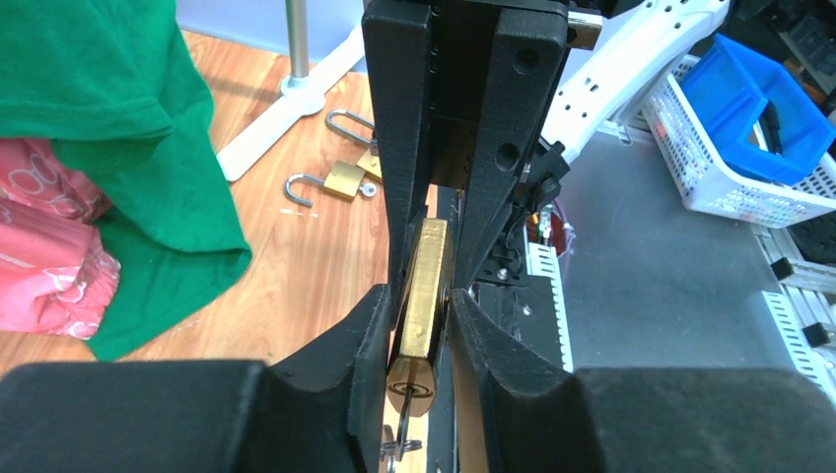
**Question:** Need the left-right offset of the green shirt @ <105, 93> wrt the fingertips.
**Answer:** left 18.4cm

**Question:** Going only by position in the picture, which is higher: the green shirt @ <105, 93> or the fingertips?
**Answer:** the green shirt @ <105, 93>

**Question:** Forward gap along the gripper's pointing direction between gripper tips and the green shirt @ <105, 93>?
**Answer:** 13.3cm

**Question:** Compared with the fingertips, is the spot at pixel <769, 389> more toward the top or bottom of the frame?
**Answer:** bottom

